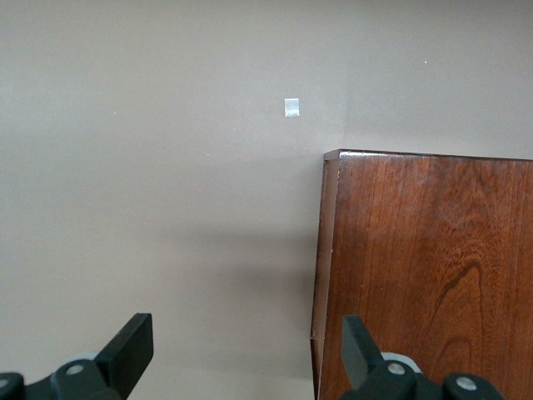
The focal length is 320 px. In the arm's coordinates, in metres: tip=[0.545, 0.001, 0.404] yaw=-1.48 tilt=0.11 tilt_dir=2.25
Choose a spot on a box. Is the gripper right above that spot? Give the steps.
Box: at (425, 271)
Where the gripper would land: (284, 204)
Gap right in the image ≈ 0.165 m
Gap up in the image ≈ -0.044 m
Image right, in the arm's axes = (cos(yaw), sin(yaw)) = (cos(-1.48), sin(-1.48)) = (0.091, -0.996)
Image up, in the arm's axes = (-sin(yaw), cos(yaw)) = (0.996, 0.091)
Move = gap right × image right + gap up × image up = 0.165 × (0.091, -0.996) + (-0.044) × (0.996, 0.091) = (-0.029, -0.168) m
Target = tip + move = (0.545, 0.001) + (-0.029, -0.168) = (0.516, -0.167) m
Distance to move = √((-0.029)² + (-0.168)²) = 0.170 m
Lined up (within 0.02 m)? 0.170 ≥ 0.02, so no
